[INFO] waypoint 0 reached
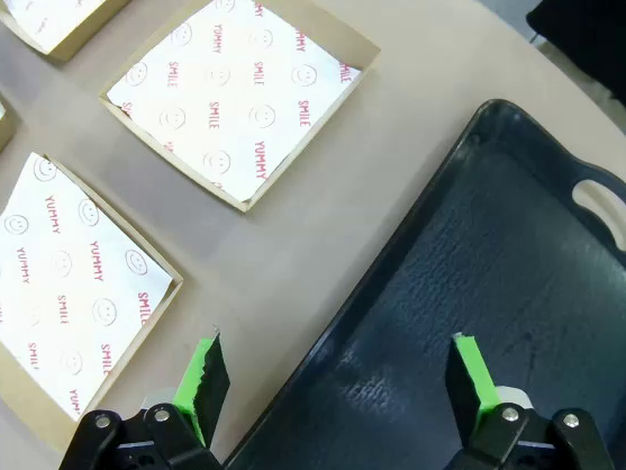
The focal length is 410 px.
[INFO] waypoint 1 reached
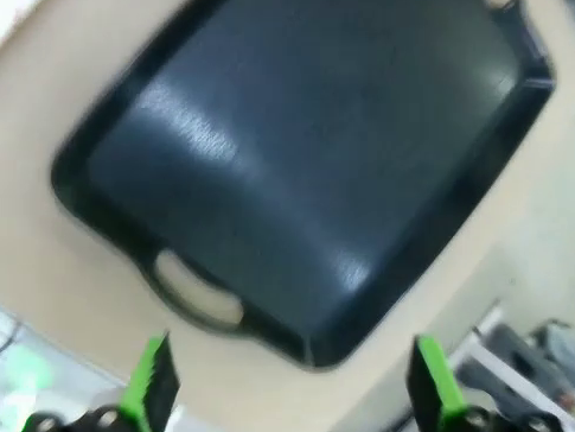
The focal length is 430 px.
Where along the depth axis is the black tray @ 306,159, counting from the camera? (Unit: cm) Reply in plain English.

32 cm from the camera.

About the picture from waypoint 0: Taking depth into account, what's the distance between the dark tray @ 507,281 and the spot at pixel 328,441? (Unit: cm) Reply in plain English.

My estimate is 16 cm.

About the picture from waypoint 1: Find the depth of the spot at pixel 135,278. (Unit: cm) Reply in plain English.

Estimated at 31 cm.

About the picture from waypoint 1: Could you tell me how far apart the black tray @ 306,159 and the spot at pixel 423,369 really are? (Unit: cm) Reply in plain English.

My estimate is 23 cm.

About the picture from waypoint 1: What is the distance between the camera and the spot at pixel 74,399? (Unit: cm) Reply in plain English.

Estimated at 45 cm.

